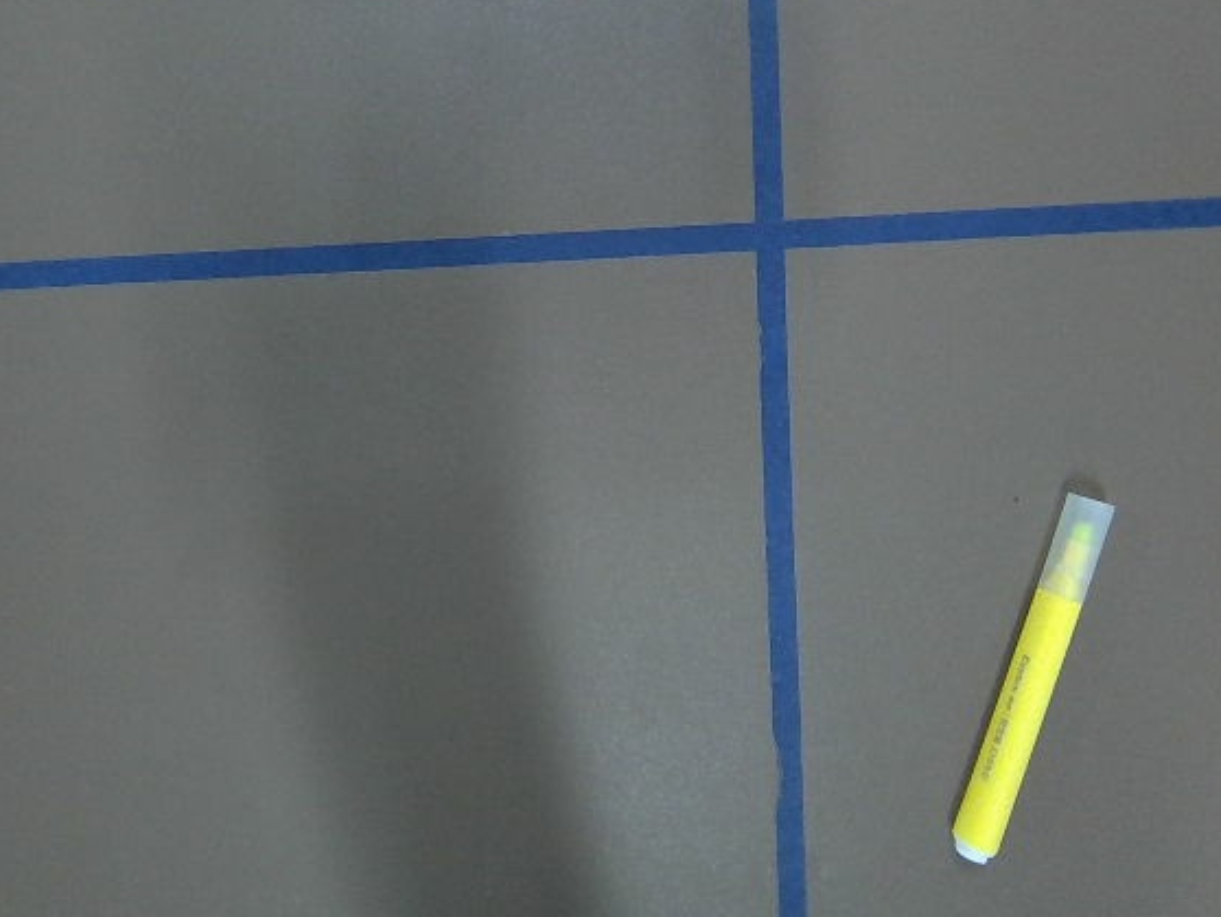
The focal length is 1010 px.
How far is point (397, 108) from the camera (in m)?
0.364
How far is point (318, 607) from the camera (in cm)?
37.5
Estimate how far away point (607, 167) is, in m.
0.360
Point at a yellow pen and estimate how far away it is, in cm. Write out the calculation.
Position in the image: (1014, 725)
Edge pixels: (969, 858), (1092, 500)
Span in pixels = √((1092 − 969)² + (858 − 500)²) = 379 px
Physical span ≈ 13.2 cm
Depth = focal length × physical span ÷ span in pixels = 1010 × 13.2 ÷ 379 = 35.2 cm
